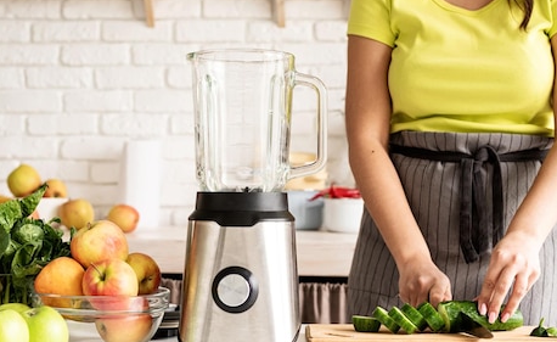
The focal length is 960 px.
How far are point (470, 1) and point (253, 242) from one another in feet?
2.50

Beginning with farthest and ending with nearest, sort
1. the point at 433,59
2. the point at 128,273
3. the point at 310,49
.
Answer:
the point at 310,49 → the point at 433,59 → the point at 128,273

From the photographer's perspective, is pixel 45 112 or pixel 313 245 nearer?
pixel 313 245

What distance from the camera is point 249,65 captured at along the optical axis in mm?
1227

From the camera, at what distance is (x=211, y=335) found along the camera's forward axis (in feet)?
3.75

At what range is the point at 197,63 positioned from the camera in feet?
4.02

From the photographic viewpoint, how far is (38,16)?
342cm

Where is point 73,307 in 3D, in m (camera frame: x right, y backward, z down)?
(-0.24, -1.14, 0.16)

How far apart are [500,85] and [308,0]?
1790mm

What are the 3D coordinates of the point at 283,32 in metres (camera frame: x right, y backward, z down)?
(0.02, -3.35, -0.48)

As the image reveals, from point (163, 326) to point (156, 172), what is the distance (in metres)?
1.89

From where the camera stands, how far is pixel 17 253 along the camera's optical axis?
122cm

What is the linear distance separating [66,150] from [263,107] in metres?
2.26

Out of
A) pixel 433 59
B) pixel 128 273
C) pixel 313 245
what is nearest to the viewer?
pixel 128 273

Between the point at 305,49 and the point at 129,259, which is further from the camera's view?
the point at 305,49

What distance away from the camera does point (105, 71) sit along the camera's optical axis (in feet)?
11.1

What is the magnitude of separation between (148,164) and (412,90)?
1.65 metres

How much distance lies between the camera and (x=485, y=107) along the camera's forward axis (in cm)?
166

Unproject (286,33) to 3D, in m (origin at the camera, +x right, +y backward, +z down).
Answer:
(0.03, -3.35, -0.48)

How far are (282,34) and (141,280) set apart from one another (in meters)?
2.23

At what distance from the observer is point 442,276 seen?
140 centimetres

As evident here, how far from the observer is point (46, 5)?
134 inches

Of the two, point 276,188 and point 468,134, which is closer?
point 276,188
